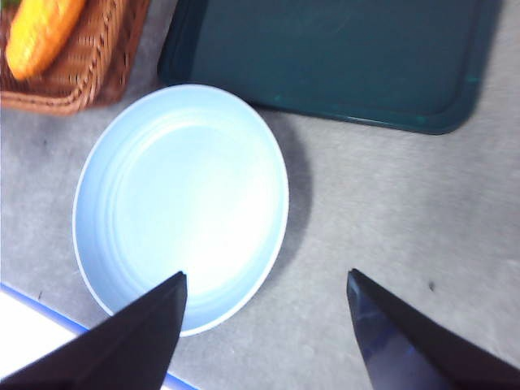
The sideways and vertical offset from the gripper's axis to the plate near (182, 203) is 0.07 metres to the left and 0.05 metres down.
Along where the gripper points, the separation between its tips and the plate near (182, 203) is 0.18 metres.
